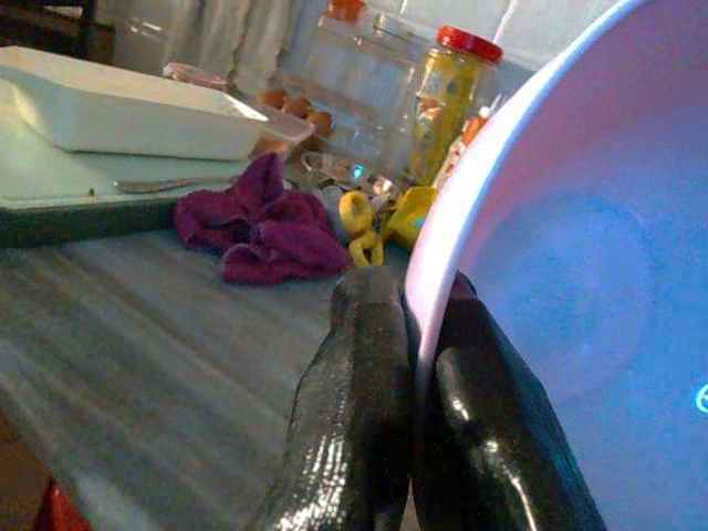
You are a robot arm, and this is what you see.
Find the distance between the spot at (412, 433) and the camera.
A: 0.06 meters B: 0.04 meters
A

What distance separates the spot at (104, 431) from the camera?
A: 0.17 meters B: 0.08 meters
A

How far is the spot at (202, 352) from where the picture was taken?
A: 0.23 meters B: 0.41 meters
A

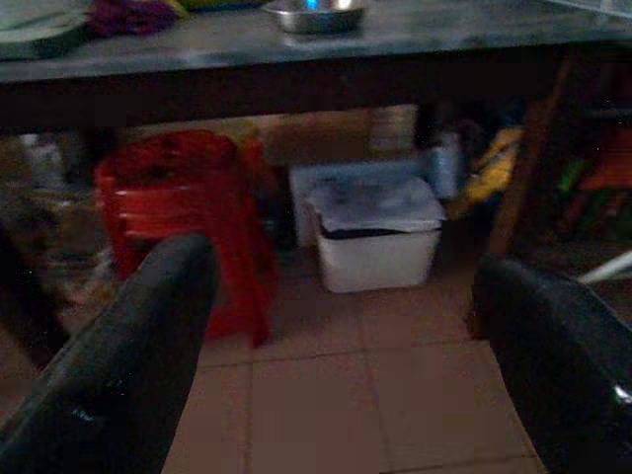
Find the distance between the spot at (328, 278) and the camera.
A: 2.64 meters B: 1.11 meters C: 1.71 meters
B

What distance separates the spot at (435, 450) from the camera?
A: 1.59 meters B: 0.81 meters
B

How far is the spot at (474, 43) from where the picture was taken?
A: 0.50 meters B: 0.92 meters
A

